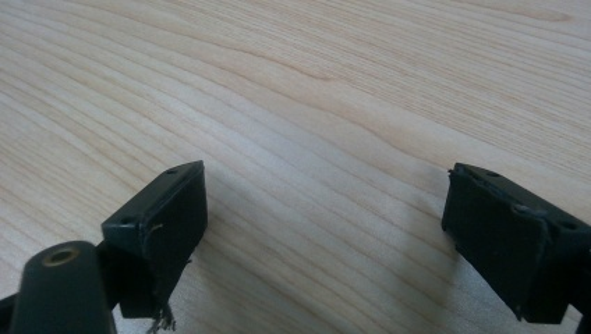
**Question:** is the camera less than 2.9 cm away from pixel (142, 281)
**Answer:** no

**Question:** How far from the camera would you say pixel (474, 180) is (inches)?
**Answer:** 3.1 in

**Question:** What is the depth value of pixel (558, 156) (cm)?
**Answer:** 11.6 cm

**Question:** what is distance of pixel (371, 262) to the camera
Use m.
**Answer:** 0.099 m

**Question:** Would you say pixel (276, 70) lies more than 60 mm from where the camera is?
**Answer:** yes

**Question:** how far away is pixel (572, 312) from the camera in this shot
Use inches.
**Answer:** 3.3 in

